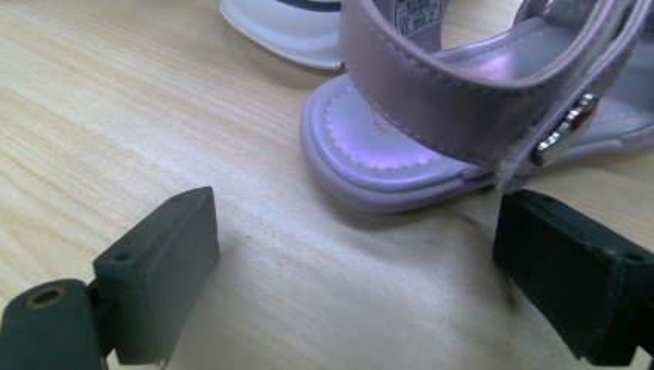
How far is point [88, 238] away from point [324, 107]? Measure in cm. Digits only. 8.5
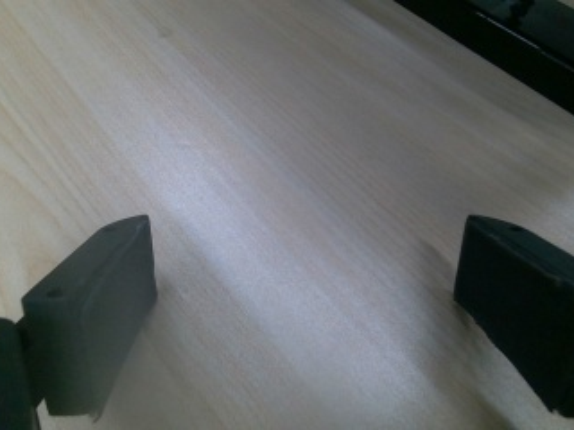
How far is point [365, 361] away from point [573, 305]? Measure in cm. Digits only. 4.7
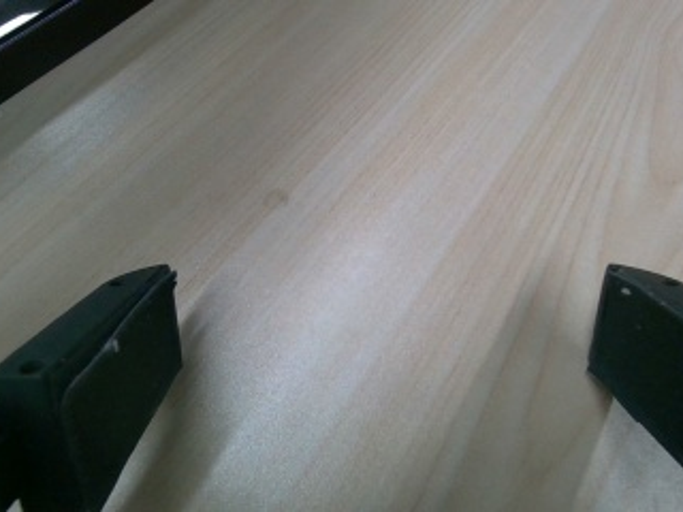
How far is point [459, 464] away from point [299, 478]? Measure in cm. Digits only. 3.1
